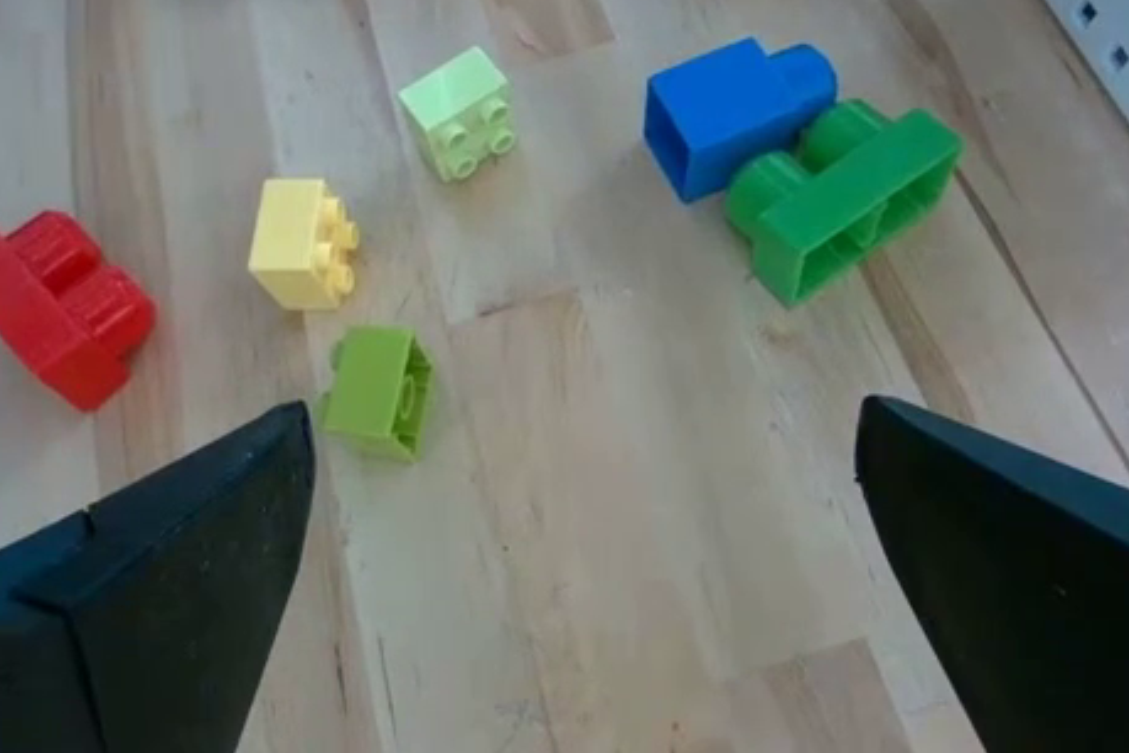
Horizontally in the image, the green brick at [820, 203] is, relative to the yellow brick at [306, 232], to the right.
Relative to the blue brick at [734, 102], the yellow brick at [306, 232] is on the left in the image.
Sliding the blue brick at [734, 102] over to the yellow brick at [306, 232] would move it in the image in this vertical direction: down.
